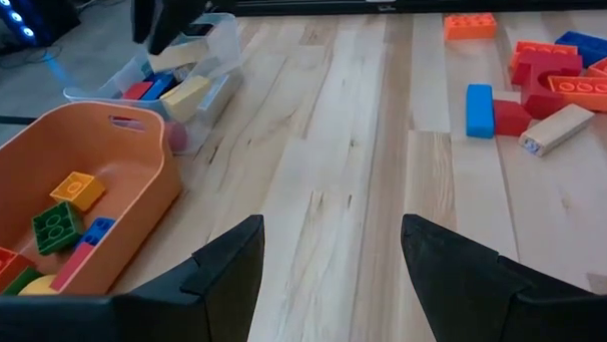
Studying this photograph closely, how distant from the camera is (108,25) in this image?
9.724ft

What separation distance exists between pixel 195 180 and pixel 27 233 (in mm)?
166

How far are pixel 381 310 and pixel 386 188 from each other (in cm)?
11.6

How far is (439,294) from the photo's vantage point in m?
0.082

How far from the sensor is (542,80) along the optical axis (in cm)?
35.7

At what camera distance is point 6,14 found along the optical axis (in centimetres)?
262.6

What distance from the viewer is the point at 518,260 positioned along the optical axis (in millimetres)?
249

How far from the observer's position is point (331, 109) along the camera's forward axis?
39.9cm

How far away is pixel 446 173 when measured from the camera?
0.314 meters

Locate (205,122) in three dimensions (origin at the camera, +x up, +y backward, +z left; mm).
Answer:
(58, -393, 119)

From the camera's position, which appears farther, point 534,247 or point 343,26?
point 343,26

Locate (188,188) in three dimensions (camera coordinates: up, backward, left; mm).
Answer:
(-18, -340, 121)

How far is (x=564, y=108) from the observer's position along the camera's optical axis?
329mm

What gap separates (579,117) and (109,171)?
49.8 cm

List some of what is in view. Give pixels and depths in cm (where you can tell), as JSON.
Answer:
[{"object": "round orange plastic bowl", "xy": [129, 182], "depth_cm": 34.9}, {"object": "pale wooden table", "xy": [350, 141], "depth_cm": 35.7}, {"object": "clear plastic box", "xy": [195, 86]}]

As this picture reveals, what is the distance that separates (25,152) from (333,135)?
0.304m

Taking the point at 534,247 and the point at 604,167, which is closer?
the point at 534,247
